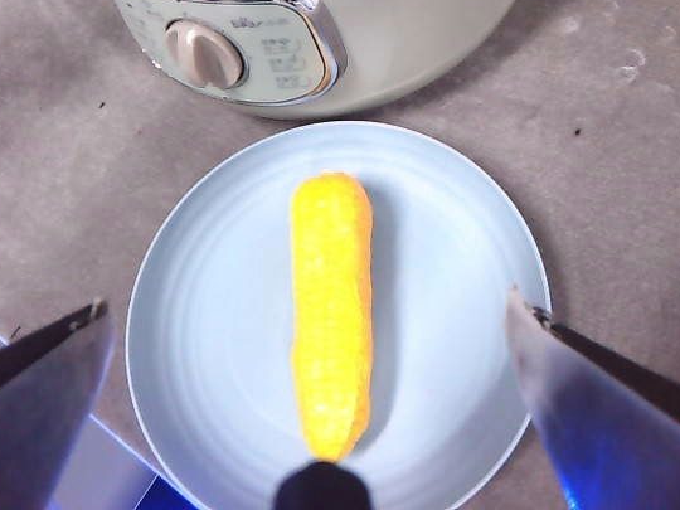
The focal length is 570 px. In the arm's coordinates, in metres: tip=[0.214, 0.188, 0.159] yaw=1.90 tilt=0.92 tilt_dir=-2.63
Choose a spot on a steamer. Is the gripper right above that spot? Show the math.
Steamer: at (404, 19)
Spot straight below the gripper: (381, 425)
Error right in the picture ≈ 0.028 m
Error up in the picture ≈ 0.162 m
Picture right, in the arm's axes = (cos(yaw), sin(yaw)) = (cos(1.90), sin(1.90)) = (-0.323, 0.946)
Picture up, in the arm's axes = (-sin(yaw), cos(yaw)) = (-0.946, -0.323)
Move = error right * picture right + error up * picture up = 0.028 * (-0.323, 0.946) + 0.162 * (-0.946, -0.323) = (-0.162, -0.026) m
New position = tip + move = (0.214, 0.188) + (-0.162, -0.026) = (0.052, 0.162) m
Distance to move = sqrt((-0.162)^2 + (-0.026)^2) = 0.164 m
Lined up (within 0.02 m)? 0.164 >= 0.02, so no
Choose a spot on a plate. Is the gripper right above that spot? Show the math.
Plate: at (203, 321)
Spot straight below the gripper: (381, 425)
Error right in the picture ≈ -0.090 m
Error up in the picture ≈ 0.052 m
Picture right, in the arm's axes = (cos(yaw), sin(yaw)) = (cos(1.90), sin(1.90)) = (-0.323, 0.946)
Picture up, in the arm's axes = (-sin(yaw), cos(yaw)) = (-0.946, -0.323)
Move = error right * picture right + error up * picture up = -0.090 * (-0.323, 0.946) + 0.052 * (-0.946, -0.323) = (-0.020, -0.102) m
New position = tip + move = (0.214, 0.188) + (-0.020, -0.102) = (0.194, 0.086) m
Distance to move = sqrt((-0.020)^2 + (-0.102)^2) = 0.104 m
Lined up (within 0.02 m)? 0.104 >= 0.02, so no
